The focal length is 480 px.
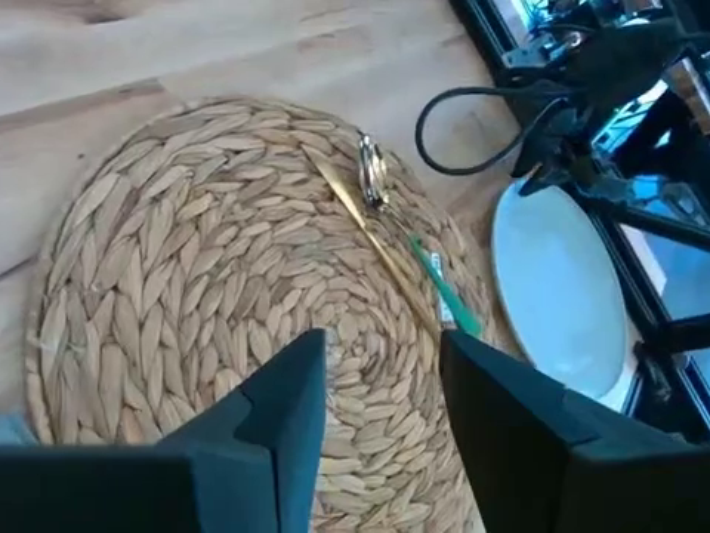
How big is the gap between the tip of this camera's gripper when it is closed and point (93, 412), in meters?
0.21

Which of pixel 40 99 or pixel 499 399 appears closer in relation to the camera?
pixel 499 399

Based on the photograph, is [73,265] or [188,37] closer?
[73,265]

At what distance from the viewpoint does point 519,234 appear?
1.822 feet

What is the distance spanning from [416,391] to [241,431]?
1.101ft

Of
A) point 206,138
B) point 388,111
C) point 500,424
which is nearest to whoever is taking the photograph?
point 500,424

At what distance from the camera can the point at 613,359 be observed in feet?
2.01

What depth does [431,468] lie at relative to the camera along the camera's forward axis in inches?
14.37

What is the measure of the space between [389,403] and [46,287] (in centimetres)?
24.0

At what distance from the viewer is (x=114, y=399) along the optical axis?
253mm

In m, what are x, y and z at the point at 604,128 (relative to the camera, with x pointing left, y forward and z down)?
(-0.252, 0.487, -0.140)

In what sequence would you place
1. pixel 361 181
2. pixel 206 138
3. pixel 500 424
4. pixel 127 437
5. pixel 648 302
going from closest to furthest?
pixel 500 424 < pixel 127 437 < pixel 206 138 < pixel 361 181 < pixel 648 302

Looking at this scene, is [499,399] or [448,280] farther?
[448,280]

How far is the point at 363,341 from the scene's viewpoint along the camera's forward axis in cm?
36.7

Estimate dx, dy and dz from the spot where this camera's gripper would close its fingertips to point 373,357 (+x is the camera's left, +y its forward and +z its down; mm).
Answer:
(-6, 256, 49)

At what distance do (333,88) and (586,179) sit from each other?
0.873ft

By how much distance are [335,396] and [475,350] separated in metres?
0.26

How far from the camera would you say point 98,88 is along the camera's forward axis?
302 millimetres

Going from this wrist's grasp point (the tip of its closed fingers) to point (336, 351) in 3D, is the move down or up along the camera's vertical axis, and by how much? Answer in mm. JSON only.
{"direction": "down", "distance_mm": 42}

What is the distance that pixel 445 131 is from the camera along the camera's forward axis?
1.733 ft

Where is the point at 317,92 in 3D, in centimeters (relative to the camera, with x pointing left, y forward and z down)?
(3.3, 42.4, -15.4)

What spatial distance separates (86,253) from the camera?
263mm

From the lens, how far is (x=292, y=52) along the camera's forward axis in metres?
0.42

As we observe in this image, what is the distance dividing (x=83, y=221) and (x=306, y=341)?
0.23m

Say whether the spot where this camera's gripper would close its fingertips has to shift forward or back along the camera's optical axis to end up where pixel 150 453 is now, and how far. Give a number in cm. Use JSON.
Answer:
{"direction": "back", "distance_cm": 7.6}

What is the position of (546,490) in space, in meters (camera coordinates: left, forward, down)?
(-0.026, 0.064, 0.030)

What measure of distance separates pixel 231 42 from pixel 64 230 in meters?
0.21
